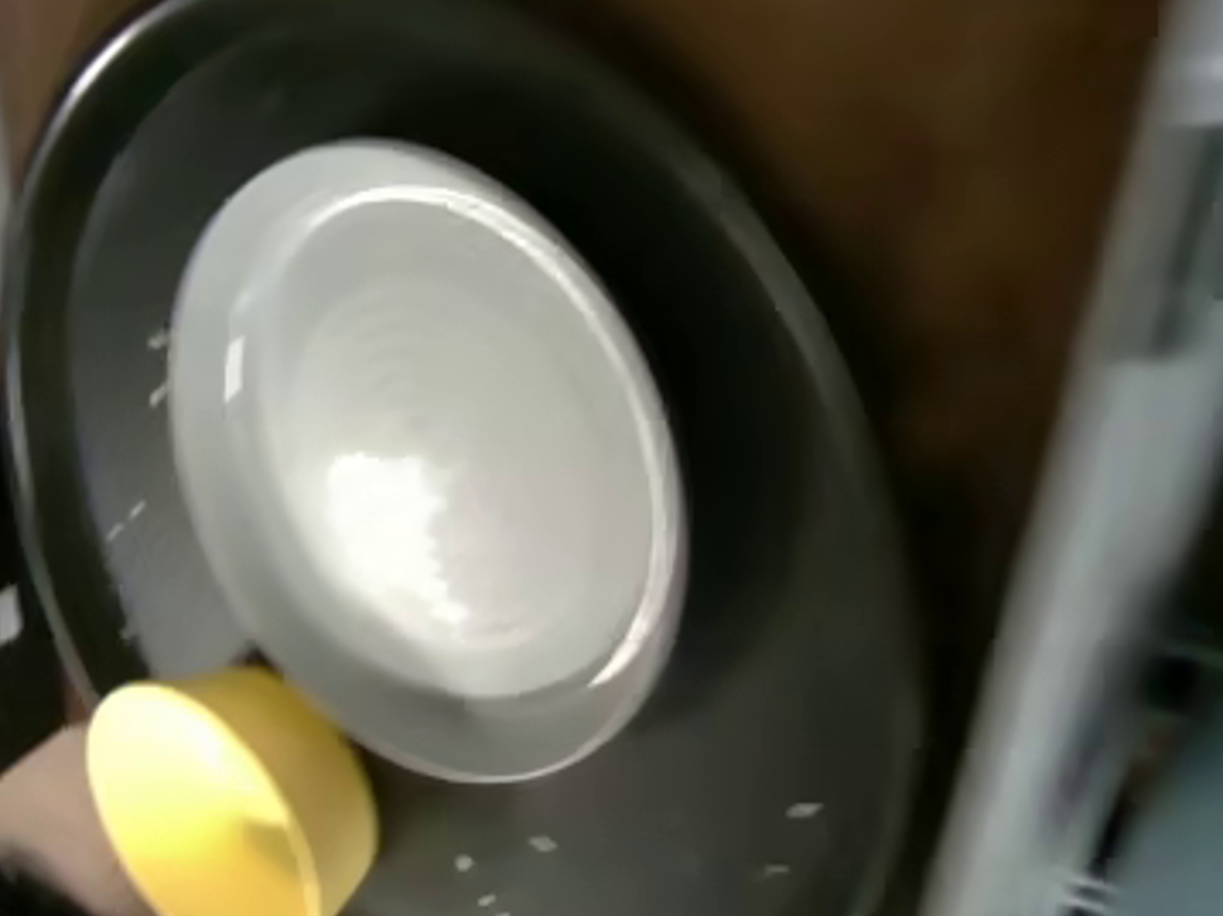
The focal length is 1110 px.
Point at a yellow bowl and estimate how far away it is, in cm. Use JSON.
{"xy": [220, 883], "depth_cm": 44.4}
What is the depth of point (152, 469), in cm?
41.5
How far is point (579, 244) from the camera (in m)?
0.277
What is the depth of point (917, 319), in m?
0.240
